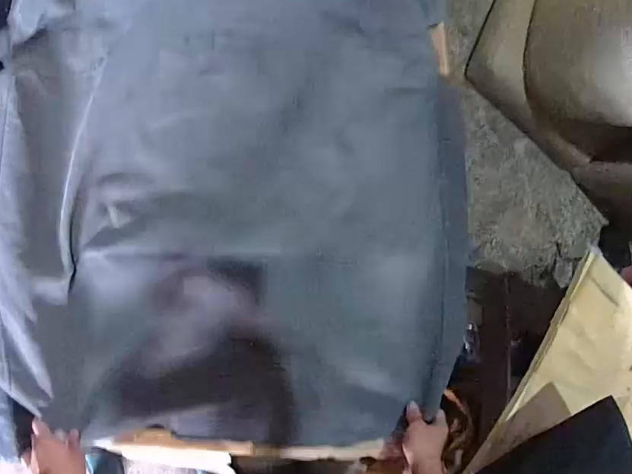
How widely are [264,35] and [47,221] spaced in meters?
0.36

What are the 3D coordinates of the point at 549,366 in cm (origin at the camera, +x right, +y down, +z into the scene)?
(29.4, 14.5, 50.6)

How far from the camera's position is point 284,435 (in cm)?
62.9

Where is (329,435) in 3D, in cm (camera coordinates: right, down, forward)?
(2.9, 28.4, 63.7)

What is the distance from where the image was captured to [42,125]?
0.51m

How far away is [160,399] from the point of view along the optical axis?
1.915 ft

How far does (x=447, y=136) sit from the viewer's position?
62.3cm

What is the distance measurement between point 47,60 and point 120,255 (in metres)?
0.28

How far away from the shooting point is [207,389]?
1.952 feet

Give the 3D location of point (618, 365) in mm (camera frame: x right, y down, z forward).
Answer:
(441, 160, 542)

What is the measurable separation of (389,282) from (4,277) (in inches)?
19.15

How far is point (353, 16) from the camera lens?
57.8 cm

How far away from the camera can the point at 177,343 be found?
0.58 metres

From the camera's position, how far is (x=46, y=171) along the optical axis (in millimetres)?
509

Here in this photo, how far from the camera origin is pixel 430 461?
52.3 cm
